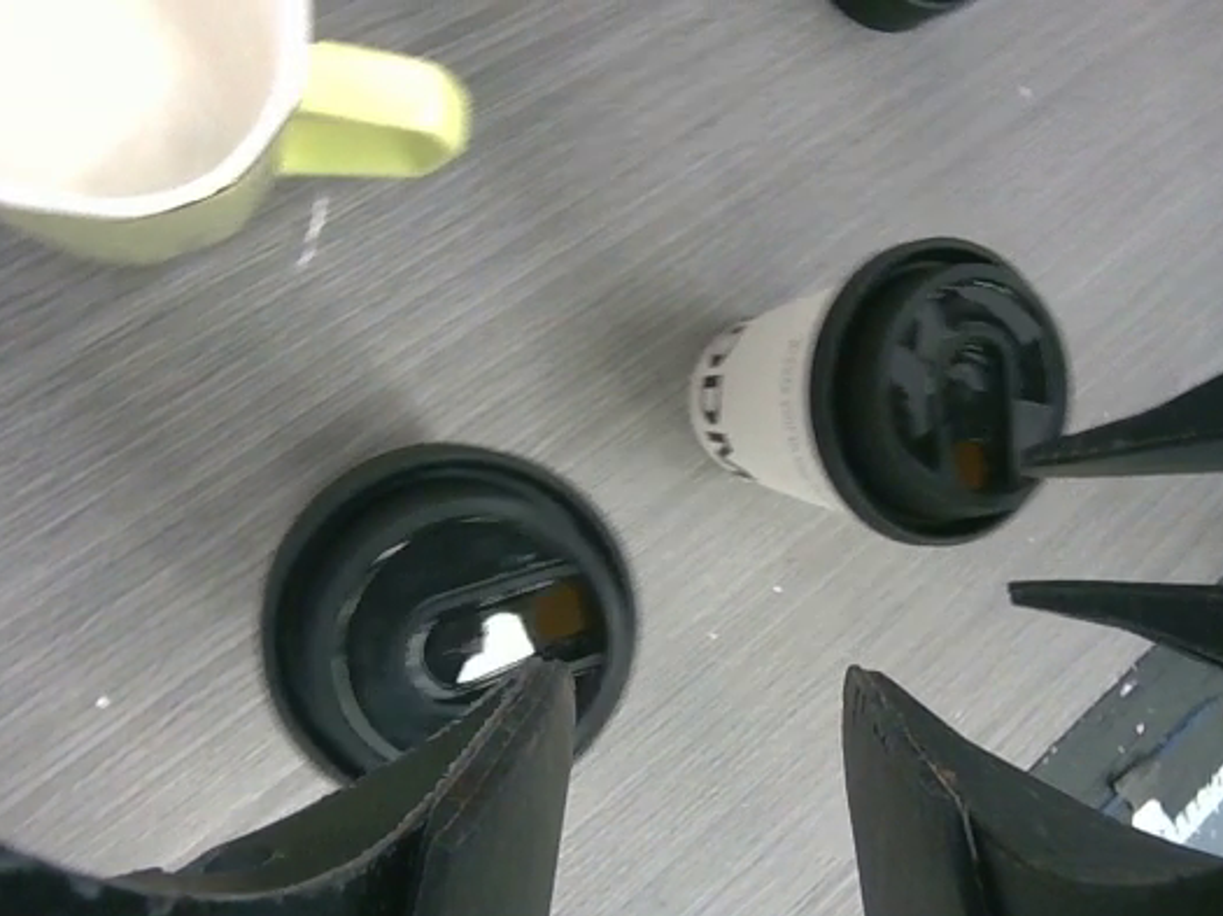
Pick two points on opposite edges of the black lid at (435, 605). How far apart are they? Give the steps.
Actual size ≈ 8.0 cm
Edges: (263, 628), (628, 580)
Apparent size = √((628 − 263)² + (628 − 580)²) = 368 px
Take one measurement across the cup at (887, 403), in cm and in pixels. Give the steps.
Actual size ≈ 8.1 cm
Edges: (829, 286), (956, 541)
Apparent size = √((956 − 829)² + (541 − 286)²) = 285 px
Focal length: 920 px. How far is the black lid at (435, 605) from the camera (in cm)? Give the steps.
Depth = focal length × actual size / apparent size = 920 × 8.0 / 368 = 20.0 cm
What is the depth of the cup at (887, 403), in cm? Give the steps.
Depth = focal length × actual size / apparent size = 920 × 8.1 / 285 = 26.1 cm
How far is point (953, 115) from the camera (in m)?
0.39
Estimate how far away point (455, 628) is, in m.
0.20
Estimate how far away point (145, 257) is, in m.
0.24
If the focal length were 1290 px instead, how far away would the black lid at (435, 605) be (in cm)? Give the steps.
Depth = focal length × actual size / apparent size = 1290 × 8.0 / 368 = 28.0 cm
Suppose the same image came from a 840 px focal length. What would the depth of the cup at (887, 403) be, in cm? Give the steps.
Depth = focal length × actual size / apparent size = 840 × 8.1 / 285 = 23.9 cm
